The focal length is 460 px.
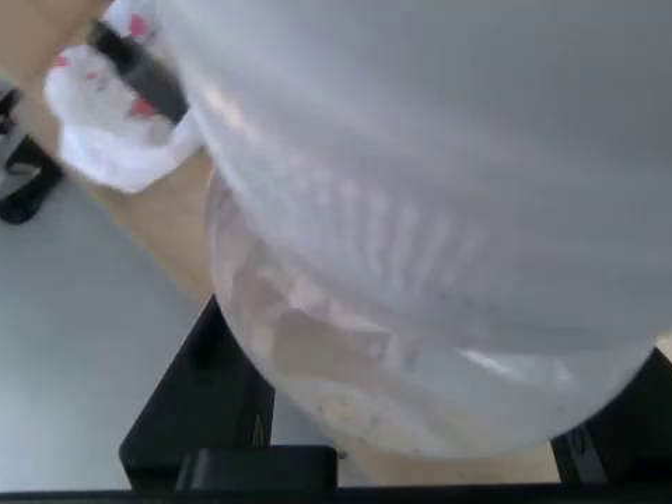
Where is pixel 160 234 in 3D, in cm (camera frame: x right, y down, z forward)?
(-19.7, -2.0, 52.8)

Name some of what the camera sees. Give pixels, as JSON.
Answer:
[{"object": "bottle", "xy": [468, 252]}]

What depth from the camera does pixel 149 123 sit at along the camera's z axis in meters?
0.598

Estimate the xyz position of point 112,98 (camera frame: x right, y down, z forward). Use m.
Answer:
(-0.274, -0.190, 0.577)

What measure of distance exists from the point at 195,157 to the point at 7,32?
20.88 inches

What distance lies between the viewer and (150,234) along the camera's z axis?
0.536 m

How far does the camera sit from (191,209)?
52.2 cm

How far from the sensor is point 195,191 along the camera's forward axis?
20.89 inches

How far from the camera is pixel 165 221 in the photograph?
534mm

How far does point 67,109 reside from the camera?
52.5cm

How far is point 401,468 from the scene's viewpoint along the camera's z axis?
31.6 centimetres

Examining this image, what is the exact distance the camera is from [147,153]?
19.13 inches
